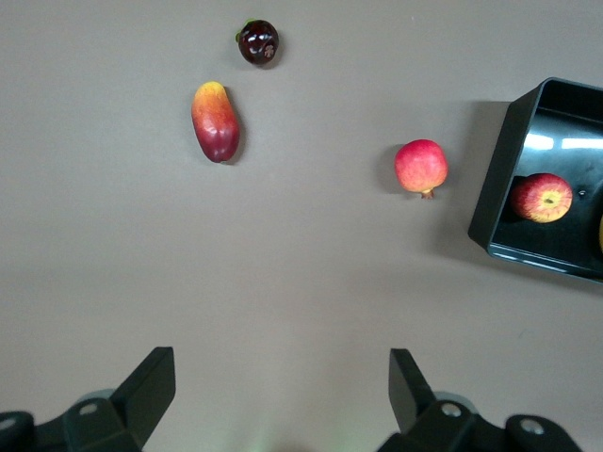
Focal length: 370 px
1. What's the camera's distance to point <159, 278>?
about 25.4 in
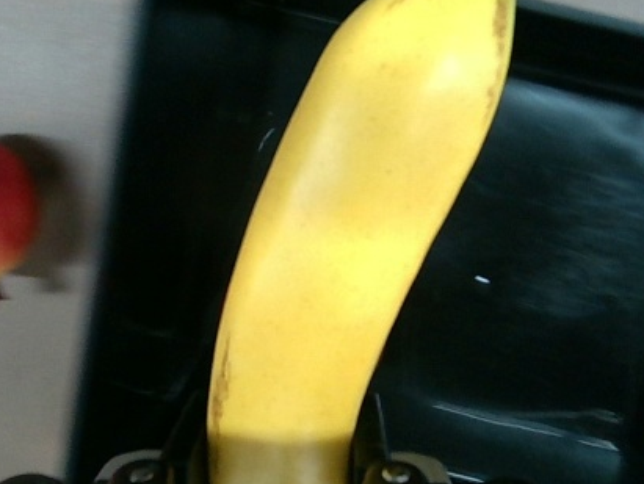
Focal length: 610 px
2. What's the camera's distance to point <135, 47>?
about 8.0 in
